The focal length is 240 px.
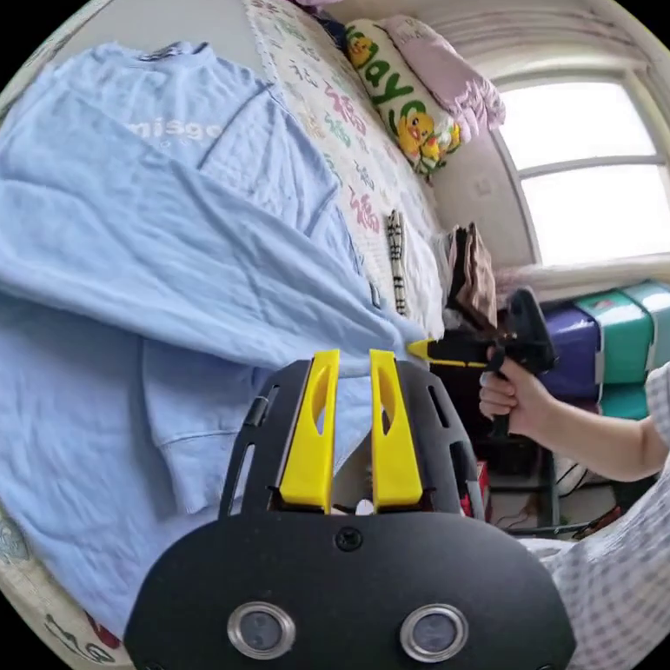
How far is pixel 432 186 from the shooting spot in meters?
1.308

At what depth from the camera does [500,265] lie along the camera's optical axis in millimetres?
1208

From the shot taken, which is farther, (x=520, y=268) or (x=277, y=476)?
(x=520, y=268)

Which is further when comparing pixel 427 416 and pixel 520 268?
pixel 520 268

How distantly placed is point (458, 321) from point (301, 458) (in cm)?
97.1

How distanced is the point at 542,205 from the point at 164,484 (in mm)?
2016

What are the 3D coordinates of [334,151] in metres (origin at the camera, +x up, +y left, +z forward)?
(0.400, 0.010, 0.449)

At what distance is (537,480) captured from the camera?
79.0cm

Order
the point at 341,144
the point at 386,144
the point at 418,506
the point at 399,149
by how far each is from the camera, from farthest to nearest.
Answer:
the point at 399,149 > the point at 386,144 > the point at 341,144 > the point at 418,506

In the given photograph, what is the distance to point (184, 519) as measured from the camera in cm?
13.2

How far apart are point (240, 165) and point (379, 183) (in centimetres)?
48.2

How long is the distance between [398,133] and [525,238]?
0.927 m

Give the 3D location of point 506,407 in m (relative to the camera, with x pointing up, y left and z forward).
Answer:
(-0.087, -0.208, 0.242)

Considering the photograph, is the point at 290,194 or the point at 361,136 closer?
the point at 290,194

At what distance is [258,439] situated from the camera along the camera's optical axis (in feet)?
0.249

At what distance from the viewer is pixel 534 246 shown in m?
1.075

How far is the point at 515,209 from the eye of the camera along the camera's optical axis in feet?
3.543

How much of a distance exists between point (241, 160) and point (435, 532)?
35.9 centimetres

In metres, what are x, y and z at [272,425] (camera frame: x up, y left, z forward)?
(-0.031, 0.022, 0.081)

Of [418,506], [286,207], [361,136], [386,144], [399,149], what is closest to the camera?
[418,506]

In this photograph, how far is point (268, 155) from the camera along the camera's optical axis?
0.920 ft

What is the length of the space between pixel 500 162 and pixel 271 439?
175.3 centimetres

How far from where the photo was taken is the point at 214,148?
21.7cm
